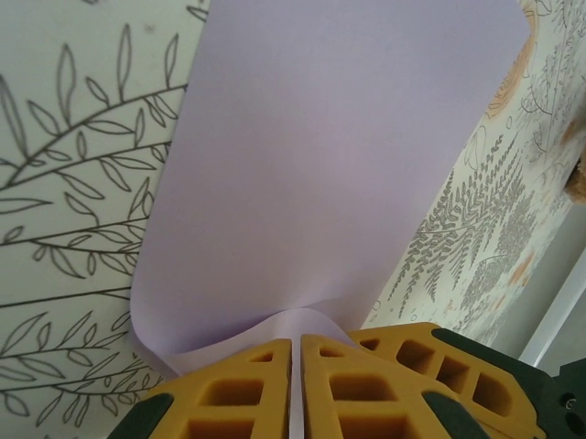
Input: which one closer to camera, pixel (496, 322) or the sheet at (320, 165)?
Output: The sheet at (320, 165)
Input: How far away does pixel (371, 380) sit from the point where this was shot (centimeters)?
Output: Around 7.0 cm
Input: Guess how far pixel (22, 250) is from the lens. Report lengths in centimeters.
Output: Around 5.1 cm
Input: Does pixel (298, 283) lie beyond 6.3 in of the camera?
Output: No
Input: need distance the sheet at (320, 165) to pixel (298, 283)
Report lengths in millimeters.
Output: Around 35 mm
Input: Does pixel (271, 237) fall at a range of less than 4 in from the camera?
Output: Yes
